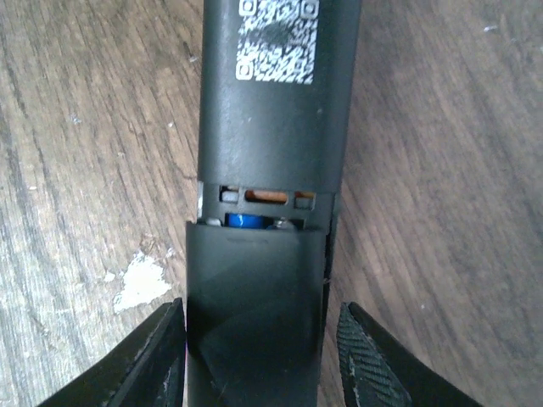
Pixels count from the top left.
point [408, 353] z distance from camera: 6.4 centimetres.
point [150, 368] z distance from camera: 6.7 centimetres.
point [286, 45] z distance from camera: 8.1 centimetres.
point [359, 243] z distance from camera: 12.0 centimetres.
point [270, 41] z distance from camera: 8.1 centimetres.
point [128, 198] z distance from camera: 12.0 centimetres.
